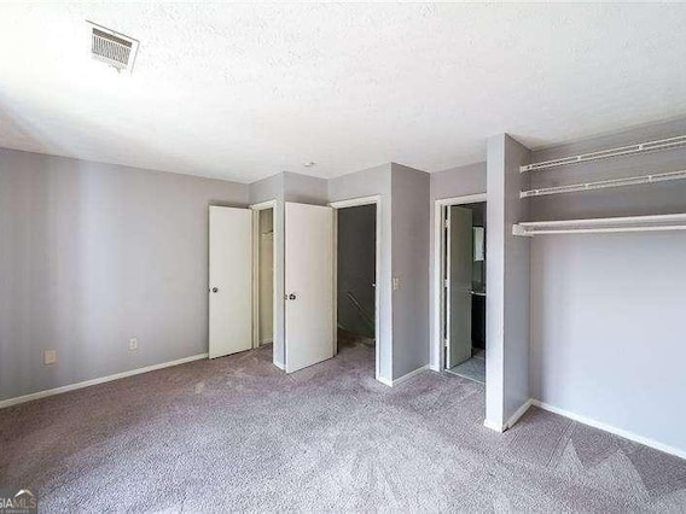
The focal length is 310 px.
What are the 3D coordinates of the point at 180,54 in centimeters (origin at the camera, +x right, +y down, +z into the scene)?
(-76, -94, 146)

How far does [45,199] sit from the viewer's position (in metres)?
2.97

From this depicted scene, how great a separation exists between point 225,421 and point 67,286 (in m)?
2.12

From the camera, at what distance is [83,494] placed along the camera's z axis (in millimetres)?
1794

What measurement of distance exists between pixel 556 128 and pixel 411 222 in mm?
1493

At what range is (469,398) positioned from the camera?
9.39 ft

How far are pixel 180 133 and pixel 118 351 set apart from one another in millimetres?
2465

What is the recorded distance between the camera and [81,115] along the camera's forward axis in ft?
7.01

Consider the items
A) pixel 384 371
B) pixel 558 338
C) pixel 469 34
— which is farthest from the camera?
pixel 384 371

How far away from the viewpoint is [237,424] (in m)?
2.49

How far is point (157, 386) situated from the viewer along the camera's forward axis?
3143mm

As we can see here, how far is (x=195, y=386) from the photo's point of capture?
3.13 metres

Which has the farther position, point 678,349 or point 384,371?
point 384,371

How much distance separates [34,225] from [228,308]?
6.58 ft

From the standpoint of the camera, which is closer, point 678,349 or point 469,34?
point 469,34

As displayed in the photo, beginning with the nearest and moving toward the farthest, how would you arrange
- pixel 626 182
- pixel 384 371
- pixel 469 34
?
1. pixel 469 34
2. pixel 626 182
3. pixel 384 371

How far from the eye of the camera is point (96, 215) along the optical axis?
10.6 feet

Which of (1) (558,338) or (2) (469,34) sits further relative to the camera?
(1) (558,338)

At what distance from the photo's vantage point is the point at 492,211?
2.39m

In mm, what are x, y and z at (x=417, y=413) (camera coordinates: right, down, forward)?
(637, 1338, 2632)

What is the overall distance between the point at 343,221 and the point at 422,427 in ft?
11.5

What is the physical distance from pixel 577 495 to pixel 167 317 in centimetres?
397

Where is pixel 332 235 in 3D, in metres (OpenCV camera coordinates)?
(-0.13, -0.27, 3.90)
